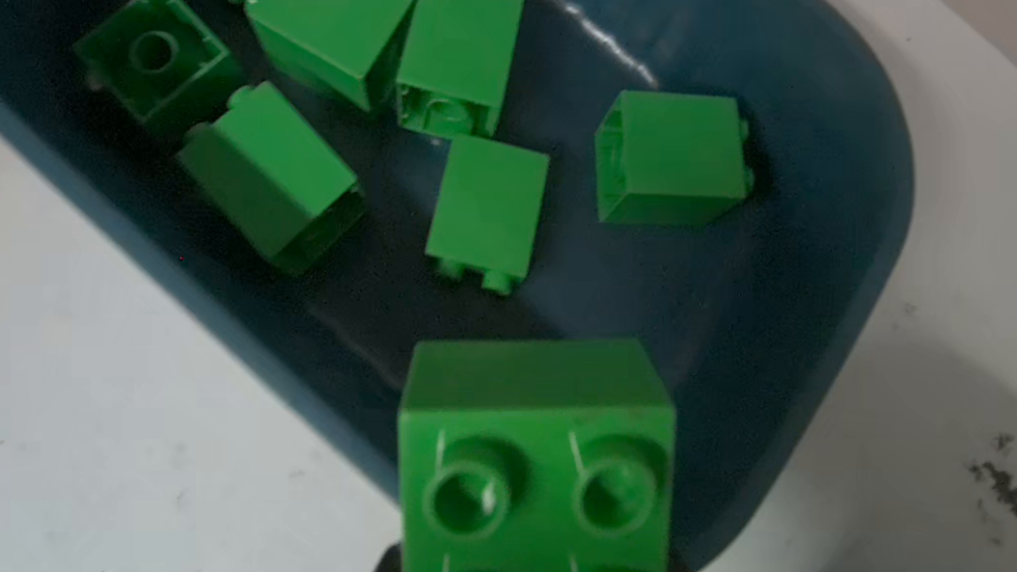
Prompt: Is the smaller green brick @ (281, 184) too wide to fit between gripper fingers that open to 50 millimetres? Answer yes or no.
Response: no

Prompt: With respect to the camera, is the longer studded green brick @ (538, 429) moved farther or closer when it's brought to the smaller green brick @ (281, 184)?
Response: farther

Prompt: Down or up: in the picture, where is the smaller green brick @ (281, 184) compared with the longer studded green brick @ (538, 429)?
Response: up

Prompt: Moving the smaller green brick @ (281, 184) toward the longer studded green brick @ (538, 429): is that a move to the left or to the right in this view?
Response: right

